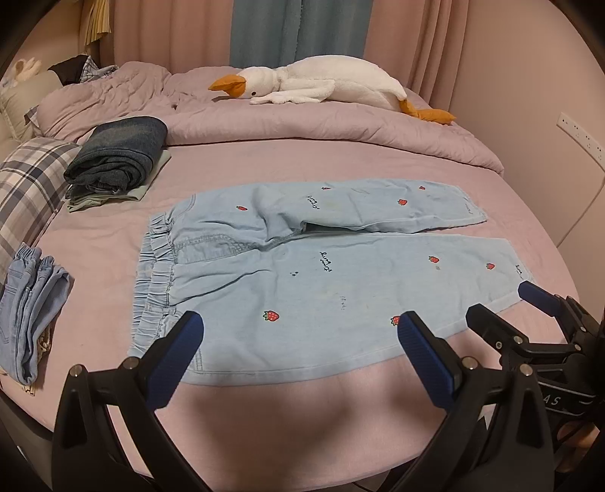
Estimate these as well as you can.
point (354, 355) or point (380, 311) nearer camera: point (354, 355)
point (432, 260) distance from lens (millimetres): 323
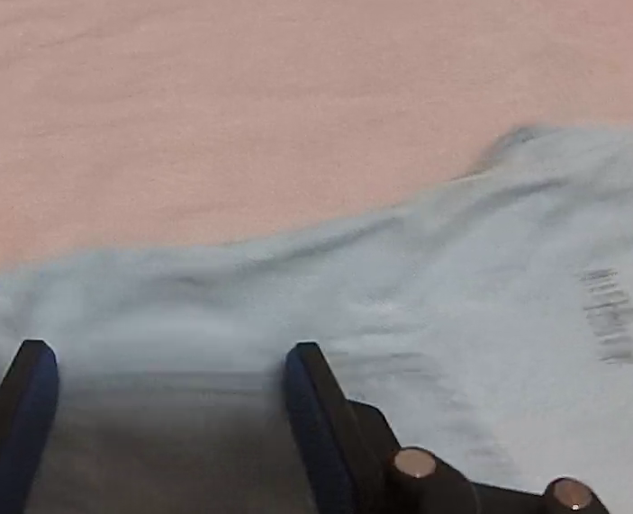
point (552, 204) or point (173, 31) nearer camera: point (552, 204)
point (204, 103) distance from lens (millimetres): 177
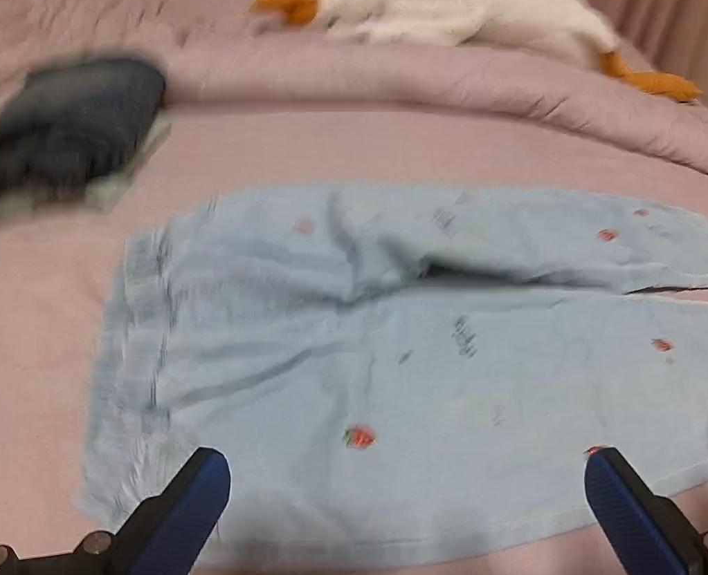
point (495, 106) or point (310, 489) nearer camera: point (310, 489)
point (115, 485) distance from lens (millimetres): 211
